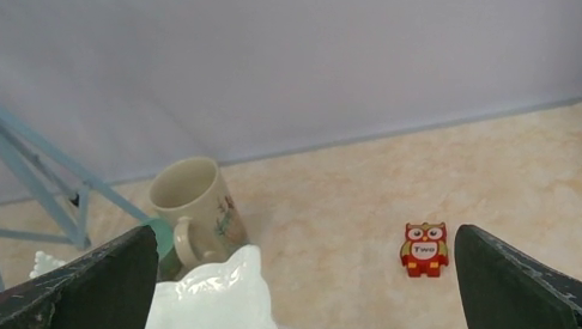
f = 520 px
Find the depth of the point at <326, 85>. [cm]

Approximately 79.4 centimeters.

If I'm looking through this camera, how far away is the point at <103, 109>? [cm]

Approximately 86.4 centimeters.

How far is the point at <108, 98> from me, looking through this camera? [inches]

Approximately 33.4 inches.

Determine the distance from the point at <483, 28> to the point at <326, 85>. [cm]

Approximately 24.1 centimeters.

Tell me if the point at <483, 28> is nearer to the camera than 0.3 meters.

No.

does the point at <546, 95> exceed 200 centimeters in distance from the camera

No.

